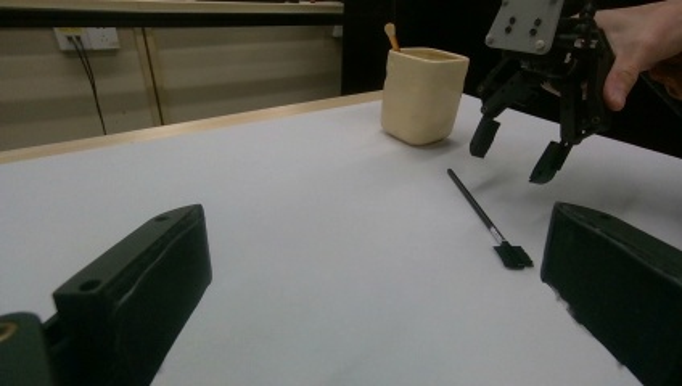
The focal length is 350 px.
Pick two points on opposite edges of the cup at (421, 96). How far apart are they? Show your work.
True size ≈ 10.0 cm
Endpoints: (383, 88), (459, 104)
Size in the image = √((459 − 383)² + (104 − 88)²) = 78 px
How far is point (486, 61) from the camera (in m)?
1.092
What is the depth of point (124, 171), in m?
0.356
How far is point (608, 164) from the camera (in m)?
0.457
